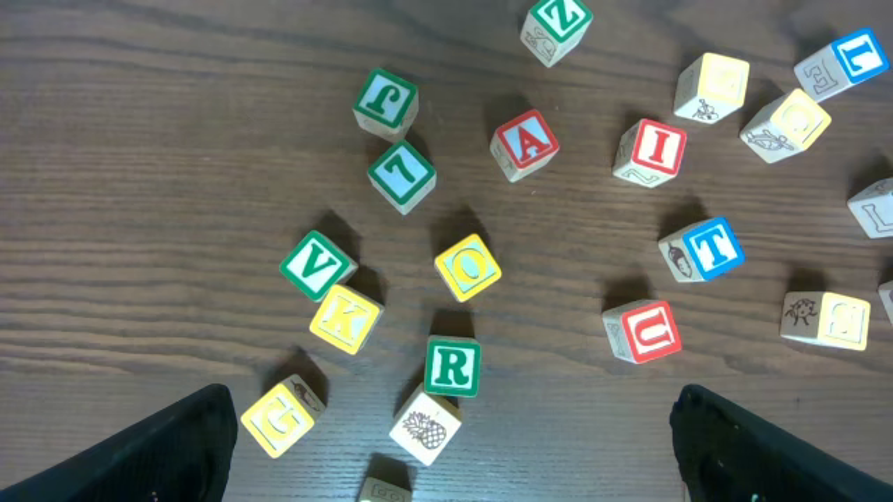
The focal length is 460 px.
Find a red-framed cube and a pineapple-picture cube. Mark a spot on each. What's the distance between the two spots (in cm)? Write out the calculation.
Red-framed cube: pixel (525, 147), depth ≈ 26.8 cm
Pineapple-picture cube: pixel (429, 419), depth ≈ 25.0 cm
Gap in the image plane ≈ 16.4 cm
Depth gap = 26.8 - 25.0 = 1.8 cm
Distance = √(gap in the image plane² + depth gap²) = √(16.4² + 1.8²) = 16.5 cm
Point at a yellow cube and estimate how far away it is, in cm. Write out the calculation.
Location: (466, 265)
Edge pixels: (454, 247), (482, 289)
Size in pixels = √((482 - 454)² + (289 - 247)²) = 50 px
Physical size ≈ 2.9 cm
Distance = focal length × physical size / size in pixels = 460 × 2.9 / 50 = 26.7 cm
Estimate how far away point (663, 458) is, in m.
0.284
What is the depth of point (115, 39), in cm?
29.2
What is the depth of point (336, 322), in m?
0.252
